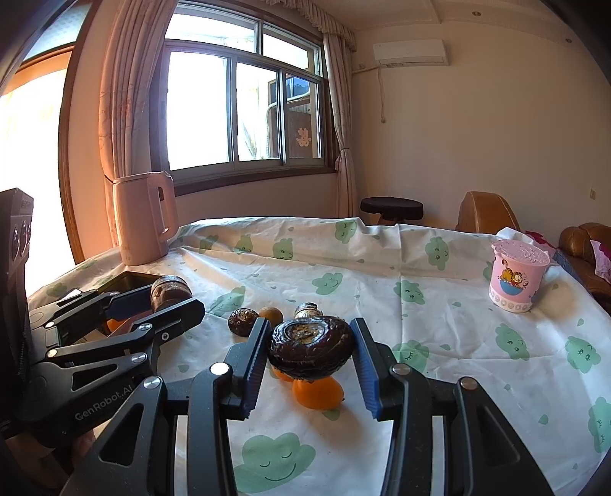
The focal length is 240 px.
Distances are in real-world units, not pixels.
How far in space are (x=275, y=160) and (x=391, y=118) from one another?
1355 mm

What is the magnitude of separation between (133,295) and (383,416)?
17.2 centimetres

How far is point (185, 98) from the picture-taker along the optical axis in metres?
1.041

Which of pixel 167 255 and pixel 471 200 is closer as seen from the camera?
pixel 167 255

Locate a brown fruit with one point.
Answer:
(272, 316)

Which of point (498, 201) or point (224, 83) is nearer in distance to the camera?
point (498, 201)

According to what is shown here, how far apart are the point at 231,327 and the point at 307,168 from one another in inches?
77.16

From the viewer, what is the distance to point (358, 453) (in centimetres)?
12.0

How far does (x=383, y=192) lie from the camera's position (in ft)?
7.831

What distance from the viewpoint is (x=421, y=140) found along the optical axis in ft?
6.349

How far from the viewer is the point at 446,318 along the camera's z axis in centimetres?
25.2

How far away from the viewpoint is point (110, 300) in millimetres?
122

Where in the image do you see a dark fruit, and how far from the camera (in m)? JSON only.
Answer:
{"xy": [243, 321], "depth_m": 0.246}

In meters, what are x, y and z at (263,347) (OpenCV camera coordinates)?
(-0.020, 0.037, 0.098)

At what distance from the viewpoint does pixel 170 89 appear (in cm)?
93.3

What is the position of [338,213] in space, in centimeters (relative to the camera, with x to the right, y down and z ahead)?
(32.0, -52.3, 243.2)

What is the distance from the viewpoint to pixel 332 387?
0.514 ft

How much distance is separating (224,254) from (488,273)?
50.4cm
